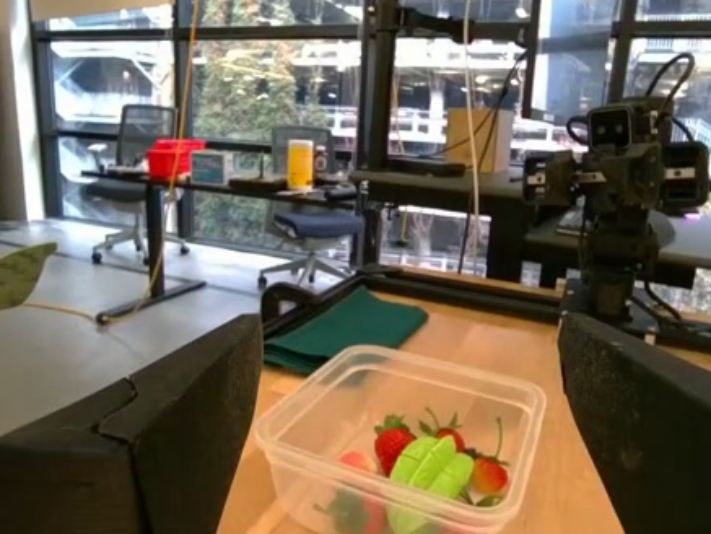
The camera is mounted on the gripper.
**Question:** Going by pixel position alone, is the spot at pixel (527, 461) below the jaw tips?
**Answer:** Yes.

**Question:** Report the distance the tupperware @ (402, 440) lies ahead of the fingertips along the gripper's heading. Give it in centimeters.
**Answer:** Around 23.1 cm to go.

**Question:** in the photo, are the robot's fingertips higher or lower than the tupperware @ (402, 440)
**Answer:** The robot's fingertips are higher in the photo.

